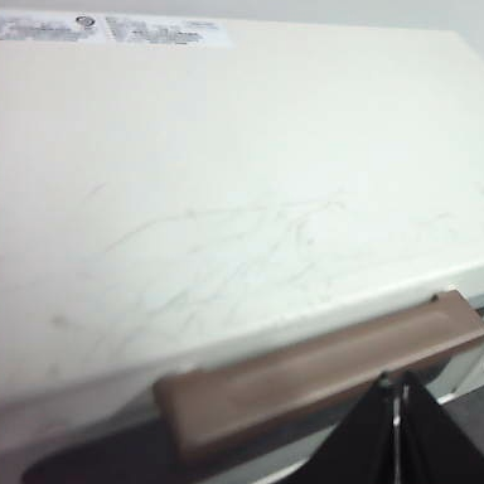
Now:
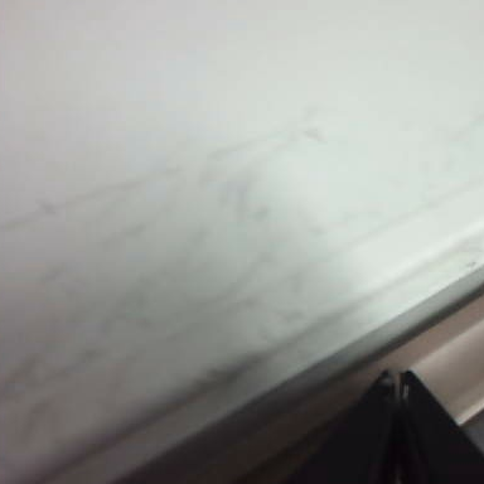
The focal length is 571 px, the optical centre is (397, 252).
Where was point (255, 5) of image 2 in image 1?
[310, 124]
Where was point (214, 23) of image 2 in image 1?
[286, 130]
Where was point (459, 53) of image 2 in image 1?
[430, 178]
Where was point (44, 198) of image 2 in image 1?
[188, 208]
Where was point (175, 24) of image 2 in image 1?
[262, 125]
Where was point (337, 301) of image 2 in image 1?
[348, 295]
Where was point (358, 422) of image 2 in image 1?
on the gripper
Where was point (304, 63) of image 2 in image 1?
[338, 164]
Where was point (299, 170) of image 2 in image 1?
[332, 223]
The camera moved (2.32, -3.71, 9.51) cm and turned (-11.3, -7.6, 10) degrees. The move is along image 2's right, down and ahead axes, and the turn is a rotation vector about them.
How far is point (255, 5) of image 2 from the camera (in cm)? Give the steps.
Same point in image 1: (310, 124)
Lens distortion: small
Corrected for the turn = (310, 124) rotated by (11.3, 7.6, -10) degrees = (351, 14)
Shift in x = 351 − 255 = 96 px
Pixels from centre = 351 − 397 = -46 px
Depth = (focal length × move right − pixels from centre × move ahead) ÷ shift = (571 × 2.32 − (-46) × 9.51) ÷ 96 = (1324.72 − (-437.46)) ÷ 96 = 1762.18 ÷ 96 = 18.4 cm
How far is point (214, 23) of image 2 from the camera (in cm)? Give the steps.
Same point in image 1: (286, 130)
Lens distortion: small
Corrected for the turn = (286, 130) rotated by (11.3, 7.6, -10) degrees = (328, 26)
Shift in x = 328 − 214 = 114 px
Pixels from centre = 328 − 397 = -69 px
Depth = (focal length × move right − pixels from centre × move ahead) ÷ shift = (571 × 2.32 − (-69) × 9.51) ÷ 114 = (1324.72 − (-656.19)) ÷ 114 = 1980.91 ÷ 114 = 17.4 cm
